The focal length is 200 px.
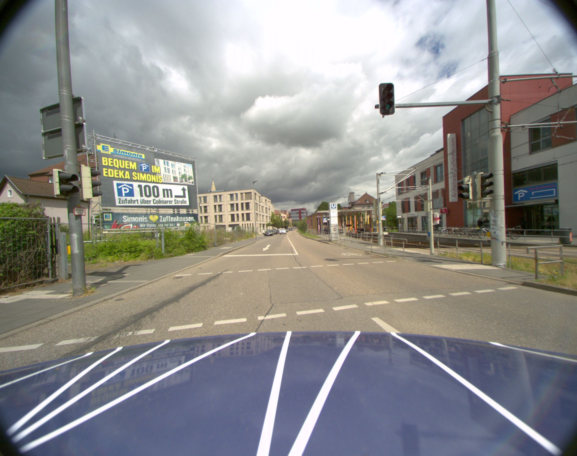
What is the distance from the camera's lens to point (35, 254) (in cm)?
590

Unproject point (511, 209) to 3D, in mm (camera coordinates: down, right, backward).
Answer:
(-2106, 23012, -20977)

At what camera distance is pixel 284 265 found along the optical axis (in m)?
9.17

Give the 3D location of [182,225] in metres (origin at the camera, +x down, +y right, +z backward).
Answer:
(-0.29, -6.86, -12.96)

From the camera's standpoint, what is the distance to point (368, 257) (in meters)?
11.2

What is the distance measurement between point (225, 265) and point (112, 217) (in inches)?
349

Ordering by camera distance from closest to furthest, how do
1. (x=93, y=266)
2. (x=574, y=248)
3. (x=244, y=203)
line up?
(x=93, y=266) → (x=574, y=248) → (x=244, y=203)

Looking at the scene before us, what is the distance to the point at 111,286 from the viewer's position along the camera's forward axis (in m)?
6.26

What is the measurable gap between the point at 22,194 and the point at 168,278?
20972 mm

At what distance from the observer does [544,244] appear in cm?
1375

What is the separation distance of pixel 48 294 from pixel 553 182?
32.7 m

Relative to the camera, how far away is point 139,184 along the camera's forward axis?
13.6m

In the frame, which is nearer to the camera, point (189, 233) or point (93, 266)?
point (93, 266)

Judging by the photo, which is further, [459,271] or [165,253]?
[165,253]

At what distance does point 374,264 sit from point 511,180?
23.4 metres

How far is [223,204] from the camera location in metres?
66.9

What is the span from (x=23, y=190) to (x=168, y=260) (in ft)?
58.3

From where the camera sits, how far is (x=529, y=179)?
63.7ft

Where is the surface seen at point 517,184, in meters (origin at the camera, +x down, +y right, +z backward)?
(-4.74, 23.38, -20.79)

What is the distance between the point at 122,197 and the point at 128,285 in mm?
9655

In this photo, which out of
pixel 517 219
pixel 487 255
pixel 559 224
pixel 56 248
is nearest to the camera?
pixel 56 248

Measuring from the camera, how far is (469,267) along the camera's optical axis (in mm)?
7660

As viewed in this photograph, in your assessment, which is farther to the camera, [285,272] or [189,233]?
[189,233]
